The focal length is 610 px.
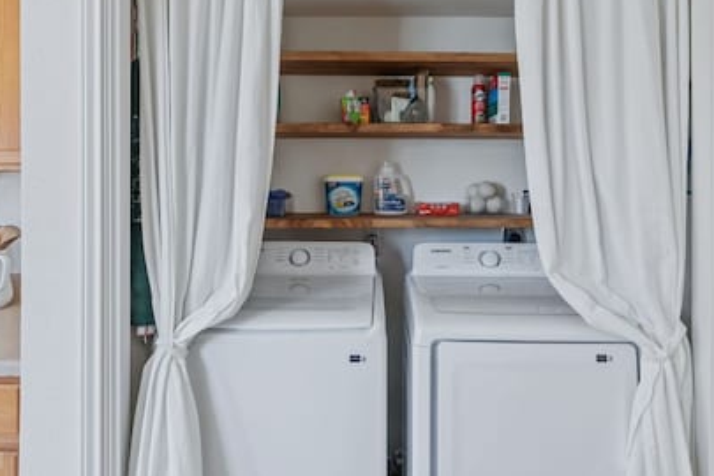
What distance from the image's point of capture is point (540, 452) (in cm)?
161

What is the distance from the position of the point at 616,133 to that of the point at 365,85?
43.9 inches

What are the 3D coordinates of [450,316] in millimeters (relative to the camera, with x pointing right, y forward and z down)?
(259, 1692, 213)

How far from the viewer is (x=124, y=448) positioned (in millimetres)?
1560

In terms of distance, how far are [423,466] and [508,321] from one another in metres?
0.44

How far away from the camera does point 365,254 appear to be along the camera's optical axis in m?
2.26

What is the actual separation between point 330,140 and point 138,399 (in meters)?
1.24

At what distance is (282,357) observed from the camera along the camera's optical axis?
164 cm

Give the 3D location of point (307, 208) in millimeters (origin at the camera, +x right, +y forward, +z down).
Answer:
(-199, 2467, -122)

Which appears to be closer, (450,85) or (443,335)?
(443,335)

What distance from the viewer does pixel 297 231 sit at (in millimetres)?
2429

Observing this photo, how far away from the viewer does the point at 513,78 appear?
2252 millimetres

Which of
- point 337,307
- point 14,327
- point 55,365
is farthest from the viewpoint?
point 14,327

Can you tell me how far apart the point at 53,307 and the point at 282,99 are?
1256mm

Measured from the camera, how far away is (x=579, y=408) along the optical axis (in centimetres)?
160

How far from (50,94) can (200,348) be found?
0.72 m

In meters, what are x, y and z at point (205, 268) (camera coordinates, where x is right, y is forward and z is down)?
(-0.39, 1.59, 0.08)

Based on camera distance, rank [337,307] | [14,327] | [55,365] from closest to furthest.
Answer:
1. [55,365]
2. [337,307]
3. [14,327]

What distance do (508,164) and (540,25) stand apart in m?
0.94

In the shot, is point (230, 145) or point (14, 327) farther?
point (14, 327)

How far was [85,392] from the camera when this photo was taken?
1.46 m

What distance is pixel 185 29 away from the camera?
1542mm

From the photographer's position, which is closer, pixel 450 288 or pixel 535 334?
pixel 535 334
